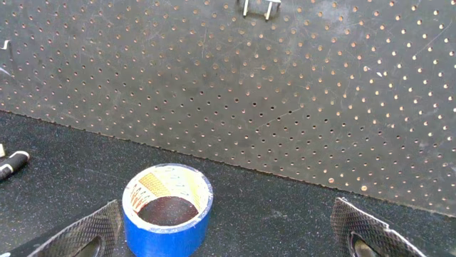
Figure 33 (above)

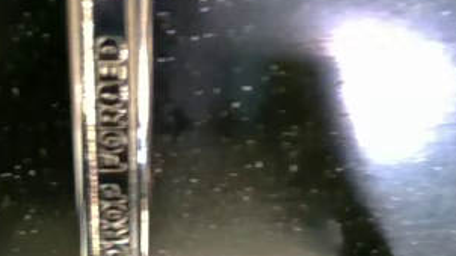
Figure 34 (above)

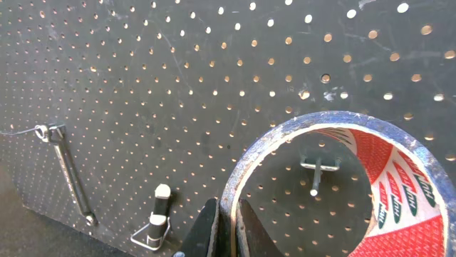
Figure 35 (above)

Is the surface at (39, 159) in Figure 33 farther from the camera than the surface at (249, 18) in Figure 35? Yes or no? Yes.
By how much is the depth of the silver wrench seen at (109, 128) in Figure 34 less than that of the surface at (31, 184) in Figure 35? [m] 0.40 m.
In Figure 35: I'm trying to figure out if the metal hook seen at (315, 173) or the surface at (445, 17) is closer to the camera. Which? The surface at (445, 17).
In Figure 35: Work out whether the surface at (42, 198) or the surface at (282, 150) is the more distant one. The surface at (42, 198).
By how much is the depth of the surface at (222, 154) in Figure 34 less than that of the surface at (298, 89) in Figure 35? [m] 0.10 m.
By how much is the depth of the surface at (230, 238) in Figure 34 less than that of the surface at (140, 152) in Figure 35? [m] 0.20 m.
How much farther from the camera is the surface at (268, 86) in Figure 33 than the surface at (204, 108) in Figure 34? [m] 0.23 m.
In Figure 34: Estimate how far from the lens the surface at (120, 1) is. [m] 0.08 m.
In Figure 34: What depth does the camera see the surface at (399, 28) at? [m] 0.09 m.
